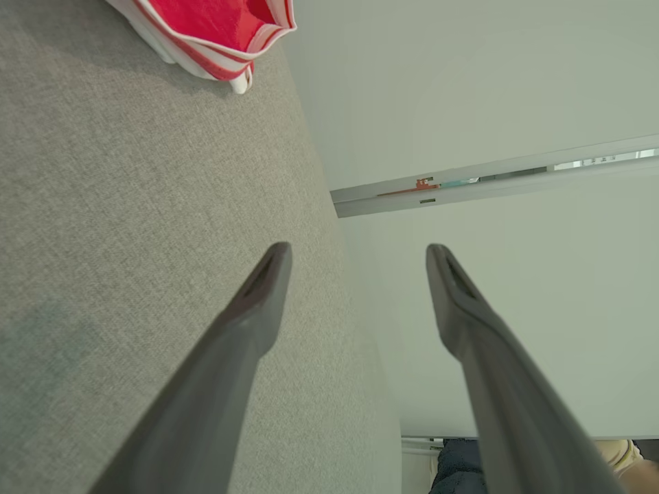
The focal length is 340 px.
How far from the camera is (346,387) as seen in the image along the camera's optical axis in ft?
1.29

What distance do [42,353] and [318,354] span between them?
237 millimetres

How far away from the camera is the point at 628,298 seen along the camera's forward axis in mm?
703

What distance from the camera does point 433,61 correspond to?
21.08 inches

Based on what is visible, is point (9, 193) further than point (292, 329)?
No

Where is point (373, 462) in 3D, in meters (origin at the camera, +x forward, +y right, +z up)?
(0.476, 0.062, -0.305)

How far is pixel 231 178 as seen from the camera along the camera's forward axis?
0.759 ft

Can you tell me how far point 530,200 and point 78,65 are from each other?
70.1 cm

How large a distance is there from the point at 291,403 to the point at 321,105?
1.725 ft

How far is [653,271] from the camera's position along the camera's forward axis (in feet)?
2.16

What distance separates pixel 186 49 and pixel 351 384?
37.7 centimetres

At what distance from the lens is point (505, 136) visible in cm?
57.4

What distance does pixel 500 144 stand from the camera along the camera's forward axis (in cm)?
58.3

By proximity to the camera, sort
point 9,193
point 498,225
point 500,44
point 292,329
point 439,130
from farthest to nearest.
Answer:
point 498,225 → point 439,130 → point 500,44 → point 292,329 → point 9,193

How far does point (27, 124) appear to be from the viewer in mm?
122

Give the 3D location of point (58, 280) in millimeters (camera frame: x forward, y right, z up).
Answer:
(130, -104, -13)
